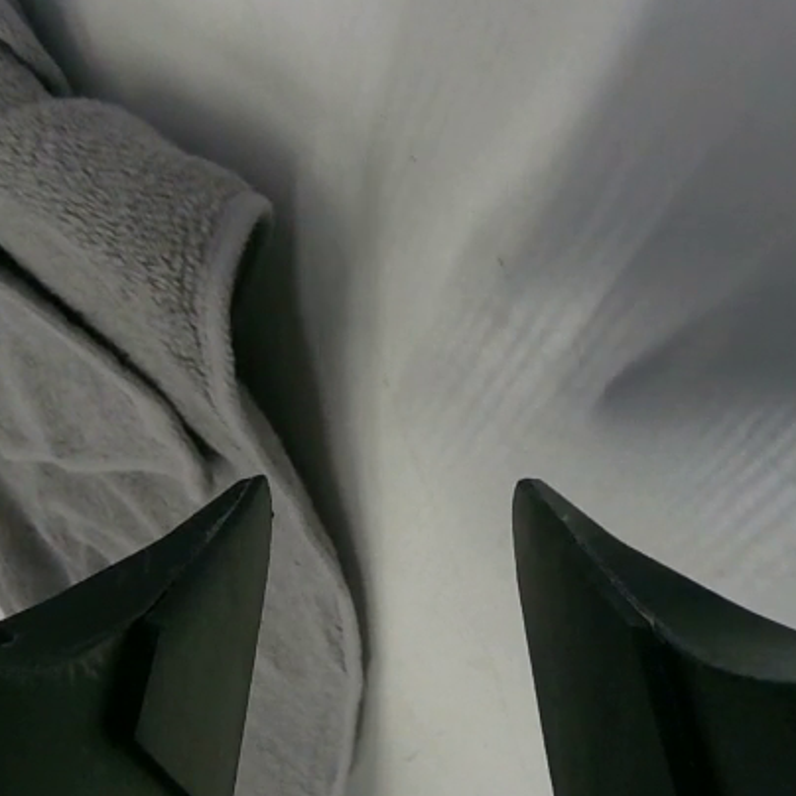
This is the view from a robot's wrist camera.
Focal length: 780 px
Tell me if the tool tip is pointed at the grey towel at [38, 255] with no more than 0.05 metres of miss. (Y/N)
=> N
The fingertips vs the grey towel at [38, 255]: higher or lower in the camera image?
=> lower
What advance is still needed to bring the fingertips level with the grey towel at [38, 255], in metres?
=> 0.048 metres
